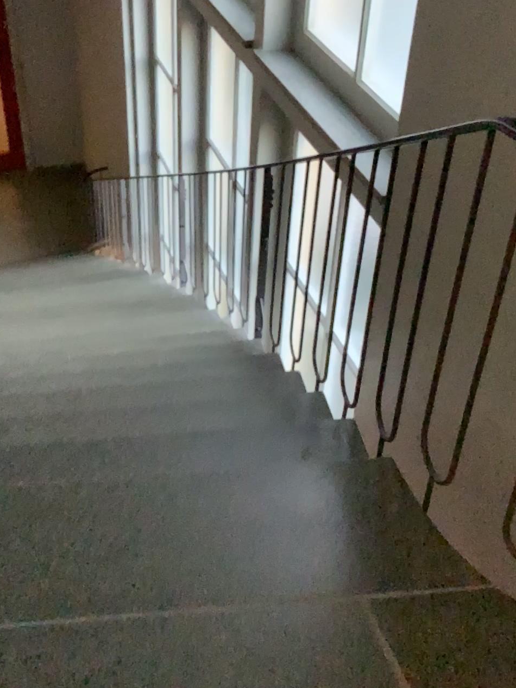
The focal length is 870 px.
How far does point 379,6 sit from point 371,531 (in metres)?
2.24

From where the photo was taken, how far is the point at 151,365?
347cm

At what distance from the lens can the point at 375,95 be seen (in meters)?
3.48

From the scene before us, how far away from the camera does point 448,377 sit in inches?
103

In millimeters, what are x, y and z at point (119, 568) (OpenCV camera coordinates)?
(-287, 461, 1804)

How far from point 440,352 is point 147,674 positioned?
3.85 feet

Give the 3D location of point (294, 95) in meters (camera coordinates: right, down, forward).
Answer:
(0.16, -1.12, 3.91)

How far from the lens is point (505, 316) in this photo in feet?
7.59

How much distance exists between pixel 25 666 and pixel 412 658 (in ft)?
2.36

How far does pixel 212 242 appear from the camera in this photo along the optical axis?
4.81m

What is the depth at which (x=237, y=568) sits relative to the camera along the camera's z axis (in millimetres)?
1822

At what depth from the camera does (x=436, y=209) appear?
257 cm

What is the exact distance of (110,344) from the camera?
396 cm

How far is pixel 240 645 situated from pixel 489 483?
1147 millimetres

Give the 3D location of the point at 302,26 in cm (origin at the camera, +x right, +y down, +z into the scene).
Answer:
(20, -144, 392)

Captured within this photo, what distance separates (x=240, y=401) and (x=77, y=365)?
3.22 ft

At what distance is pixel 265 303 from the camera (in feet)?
12.1
